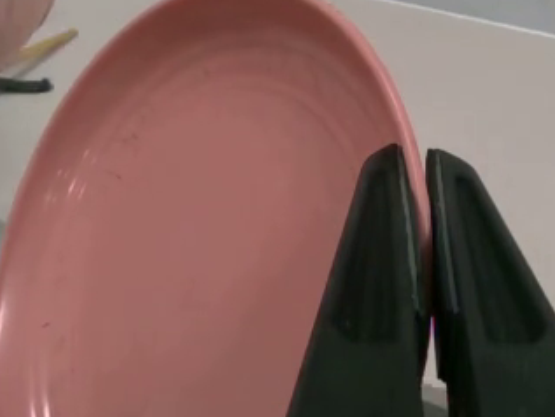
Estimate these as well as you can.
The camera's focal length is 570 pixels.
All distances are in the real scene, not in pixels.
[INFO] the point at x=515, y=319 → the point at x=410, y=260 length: 2 cm
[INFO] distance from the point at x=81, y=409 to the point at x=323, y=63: 13 cm
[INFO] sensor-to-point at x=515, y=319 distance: 8 cm
